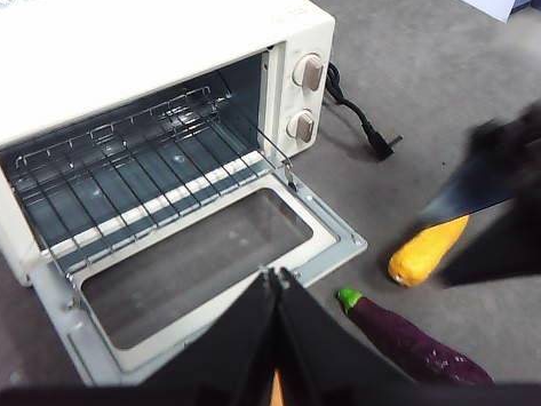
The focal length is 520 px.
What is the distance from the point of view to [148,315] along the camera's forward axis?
51.5 centimetres

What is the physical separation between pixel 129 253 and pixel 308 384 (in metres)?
0.45

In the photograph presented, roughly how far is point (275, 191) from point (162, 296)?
16.3 centimetres

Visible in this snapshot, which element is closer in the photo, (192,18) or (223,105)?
(192,18)

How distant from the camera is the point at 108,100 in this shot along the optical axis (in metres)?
0.41

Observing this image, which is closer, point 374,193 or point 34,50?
point 34,50

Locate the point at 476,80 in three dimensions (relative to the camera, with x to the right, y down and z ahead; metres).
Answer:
(0.317, -0.189, 0.792)

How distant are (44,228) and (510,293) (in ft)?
1.59

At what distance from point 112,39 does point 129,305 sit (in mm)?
255

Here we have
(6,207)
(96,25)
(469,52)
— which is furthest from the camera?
(469,52)

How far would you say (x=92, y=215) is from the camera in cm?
54.6

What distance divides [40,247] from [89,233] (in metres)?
0.05

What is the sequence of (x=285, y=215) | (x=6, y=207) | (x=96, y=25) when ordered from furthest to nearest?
(x=285, y=215) > (x=96, y=25) > (x=6, y=207)

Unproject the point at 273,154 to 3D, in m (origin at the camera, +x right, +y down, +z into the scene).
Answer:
(0.004, -0.057, 0.608)

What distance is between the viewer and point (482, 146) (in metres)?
0.33

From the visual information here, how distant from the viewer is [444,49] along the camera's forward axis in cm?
84.2

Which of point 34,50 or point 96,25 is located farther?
point 96,25

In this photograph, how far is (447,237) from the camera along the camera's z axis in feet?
1.82

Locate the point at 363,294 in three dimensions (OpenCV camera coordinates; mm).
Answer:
(96, 95, 542)

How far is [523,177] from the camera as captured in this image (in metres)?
0.30

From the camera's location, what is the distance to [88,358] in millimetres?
443

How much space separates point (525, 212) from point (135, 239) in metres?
0.35

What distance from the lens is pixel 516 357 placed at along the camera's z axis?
0.51m
